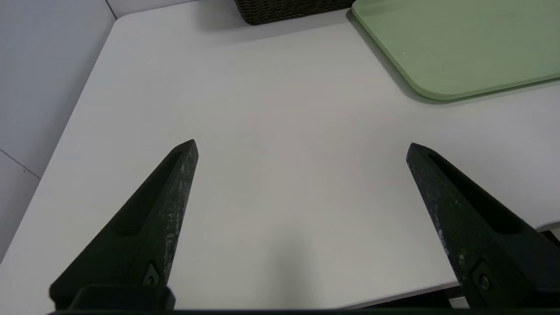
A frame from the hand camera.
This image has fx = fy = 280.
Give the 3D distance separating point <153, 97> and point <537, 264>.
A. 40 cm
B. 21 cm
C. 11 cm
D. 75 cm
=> A
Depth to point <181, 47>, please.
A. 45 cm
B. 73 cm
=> A
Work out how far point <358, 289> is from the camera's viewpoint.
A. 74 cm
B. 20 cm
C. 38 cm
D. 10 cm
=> B
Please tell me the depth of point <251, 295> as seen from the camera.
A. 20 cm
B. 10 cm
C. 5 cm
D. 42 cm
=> A
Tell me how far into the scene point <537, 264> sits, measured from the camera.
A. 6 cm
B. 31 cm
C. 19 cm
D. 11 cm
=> A
